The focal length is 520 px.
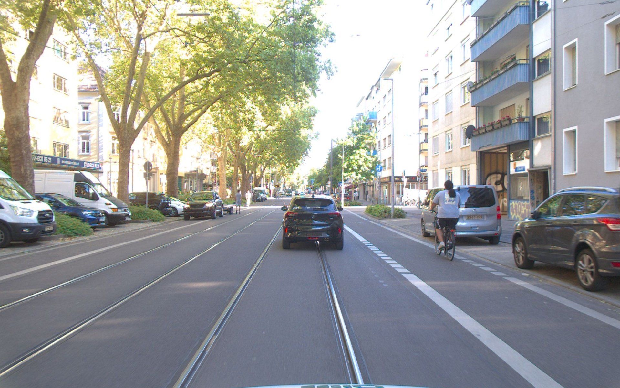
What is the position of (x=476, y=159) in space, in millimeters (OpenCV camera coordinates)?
(10239, -1863, 33114)

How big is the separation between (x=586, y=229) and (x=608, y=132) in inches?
461

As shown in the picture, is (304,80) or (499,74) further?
(304,80)

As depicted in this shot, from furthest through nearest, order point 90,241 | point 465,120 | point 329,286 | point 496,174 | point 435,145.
1. point 435,145
2. point 465,120
3. point 496,174
4. point 90,241
5. point 329,286

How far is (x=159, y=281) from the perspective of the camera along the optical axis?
900 cm

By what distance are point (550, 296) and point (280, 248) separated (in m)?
7.88

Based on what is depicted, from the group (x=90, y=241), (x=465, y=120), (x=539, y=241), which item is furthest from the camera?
(x=465, y=120)

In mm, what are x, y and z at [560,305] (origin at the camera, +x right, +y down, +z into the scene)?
(3612, 1606, 7683)

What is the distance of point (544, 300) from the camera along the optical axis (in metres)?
8.04

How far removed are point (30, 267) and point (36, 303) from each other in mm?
4577

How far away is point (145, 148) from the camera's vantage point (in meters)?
69.6

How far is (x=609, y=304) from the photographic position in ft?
25.9

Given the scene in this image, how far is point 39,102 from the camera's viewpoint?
41439mm

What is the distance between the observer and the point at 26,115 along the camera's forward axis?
1879cm

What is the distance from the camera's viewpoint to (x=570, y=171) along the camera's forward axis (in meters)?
21.8

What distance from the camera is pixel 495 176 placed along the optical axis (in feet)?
107

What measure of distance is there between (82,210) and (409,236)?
1349 centimetres

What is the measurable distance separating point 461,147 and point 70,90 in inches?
1362

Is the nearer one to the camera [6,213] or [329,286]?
[329,286]

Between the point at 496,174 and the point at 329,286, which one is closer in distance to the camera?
the point at 329,286

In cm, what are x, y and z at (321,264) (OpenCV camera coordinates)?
(14, 153, 1143)

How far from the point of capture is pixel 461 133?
36.7 m

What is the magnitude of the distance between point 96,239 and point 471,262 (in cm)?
1361
